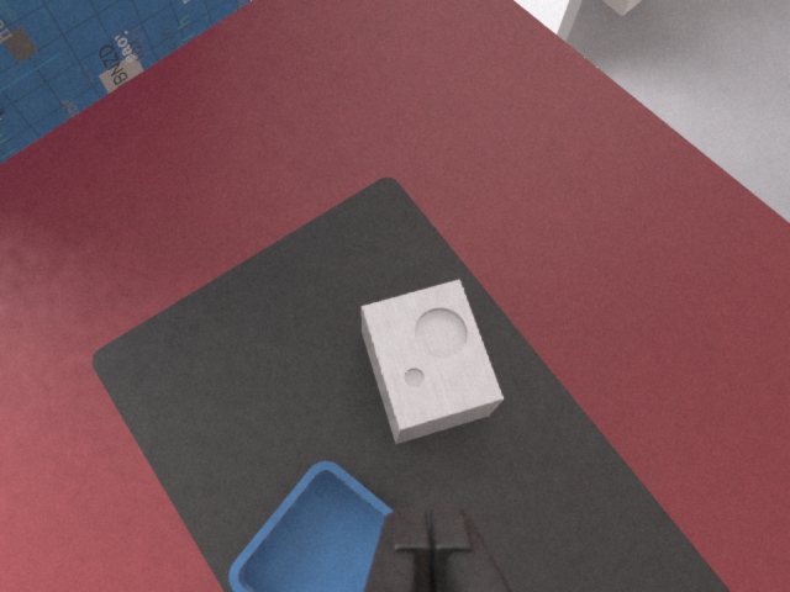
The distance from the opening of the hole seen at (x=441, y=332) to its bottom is 0.5 cm.
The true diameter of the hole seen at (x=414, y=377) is 1.1 cm.
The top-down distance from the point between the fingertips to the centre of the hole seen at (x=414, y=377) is 9.2 cm.
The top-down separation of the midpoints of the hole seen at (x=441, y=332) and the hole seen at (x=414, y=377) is 3.1 cm.
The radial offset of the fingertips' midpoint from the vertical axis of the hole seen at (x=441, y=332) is 12.2 cm.
